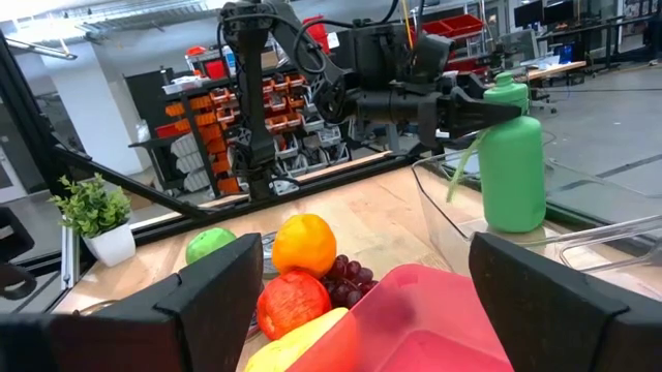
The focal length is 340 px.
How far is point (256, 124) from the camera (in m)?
0.669
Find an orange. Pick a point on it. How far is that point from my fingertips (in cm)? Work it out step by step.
Where the fingertips would meet: at (365, 246), depth ≈ 10.9 cm
Orange: at (304, 244), depth ≈ 34.5 cm
Ahead = object depth - fingertip depth = 34.5 - 10.9 = 23.6 cm
Right of the fingertips ≈ -4.0 cm
Down from the fingertips ≈ 3.8 cm
Distance = √(ahead² + right² + down²) = √(23.6² + (-4.0)² + 3.8²) = 24.2 cm
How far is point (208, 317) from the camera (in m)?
0.070
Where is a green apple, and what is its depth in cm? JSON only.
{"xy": [212, 239], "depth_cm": 46.4}
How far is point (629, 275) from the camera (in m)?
0.314
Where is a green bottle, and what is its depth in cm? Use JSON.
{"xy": [511, 163], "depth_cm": 39.4}
